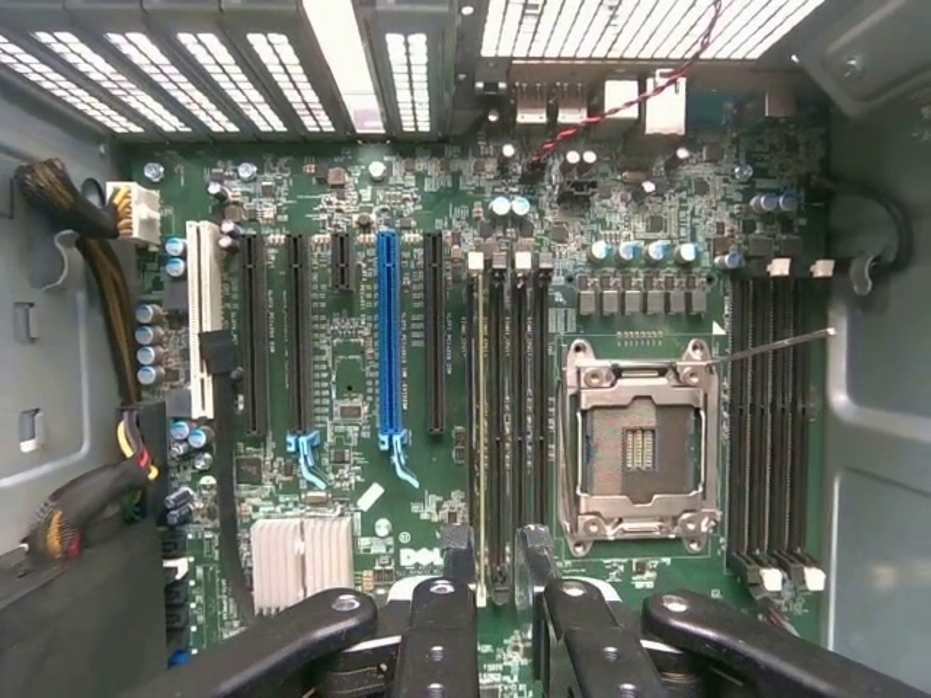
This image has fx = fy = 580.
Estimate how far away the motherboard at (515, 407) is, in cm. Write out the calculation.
Physical size ~ 30.5 cm
Edges: (170, 433), (821, 384)
Apparent size = sqrt((821 - 170)**2 + (433 - 384)**2) = 653 px
Depth = focal length * physical size / apparent size = 580 * 30.5 / 653 = 27.1 cm
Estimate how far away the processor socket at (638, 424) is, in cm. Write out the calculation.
Physical size ~ 8.3 cm
Edges: (637, 362), (640, 539)
Apparent size = sqrt((640 - 637)**2 + (539 - 362)**2) = 177 px
Depth = focal length * physical size / apparent size = 580 * 8.3 / 177 = 27.2 cm
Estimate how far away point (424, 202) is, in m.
0.262
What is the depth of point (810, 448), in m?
0.274
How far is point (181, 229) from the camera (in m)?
0.258
